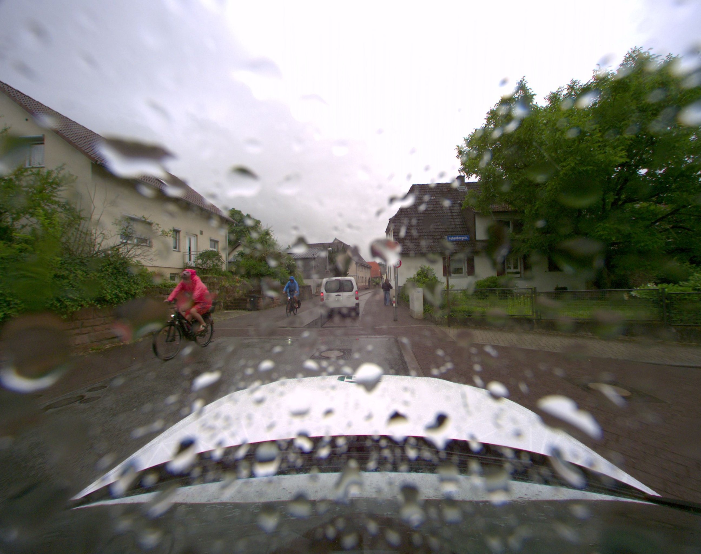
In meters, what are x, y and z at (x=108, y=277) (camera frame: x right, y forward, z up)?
(-5.90, 6.28, -0.04)

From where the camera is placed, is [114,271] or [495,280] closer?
[114,271]

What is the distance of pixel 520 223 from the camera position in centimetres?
1756

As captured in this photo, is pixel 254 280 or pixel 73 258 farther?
pixel 254 280

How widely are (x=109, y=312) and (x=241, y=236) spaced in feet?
254

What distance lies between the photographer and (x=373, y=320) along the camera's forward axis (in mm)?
9291

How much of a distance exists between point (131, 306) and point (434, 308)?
8754mm

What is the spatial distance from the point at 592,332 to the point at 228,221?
22.0m

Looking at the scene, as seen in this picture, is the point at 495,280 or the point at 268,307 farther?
the point at 268,307

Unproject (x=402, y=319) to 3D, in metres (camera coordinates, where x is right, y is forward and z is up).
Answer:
(1.65, 9.10, -1.51)

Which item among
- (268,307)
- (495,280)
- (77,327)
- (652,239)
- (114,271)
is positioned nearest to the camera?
(77,327)

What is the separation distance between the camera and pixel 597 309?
10.0 m

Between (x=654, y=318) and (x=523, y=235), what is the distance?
1230cm

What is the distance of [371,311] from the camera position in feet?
42.1

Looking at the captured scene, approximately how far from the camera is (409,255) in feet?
57.8

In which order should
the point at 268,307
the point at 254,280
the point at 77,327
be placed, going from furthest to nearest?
1. the point at 254,280
2. the point at 268,307
3. the point at 77,327

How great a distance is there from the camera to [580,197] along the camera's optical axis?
11.1m

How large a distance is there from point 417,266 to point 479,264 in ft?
13.1

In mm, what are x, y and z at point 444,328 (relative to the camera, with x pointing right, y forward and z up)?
(2535, 7451, -1490)

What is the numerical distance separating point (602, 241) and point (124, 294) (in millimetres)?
17611

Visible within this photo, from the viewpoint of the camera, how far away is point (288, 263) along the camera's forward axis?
2387 cm

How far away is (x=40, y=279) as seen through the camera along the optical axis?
4962 mm

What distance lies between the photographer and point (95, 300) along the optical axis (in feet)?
20.1
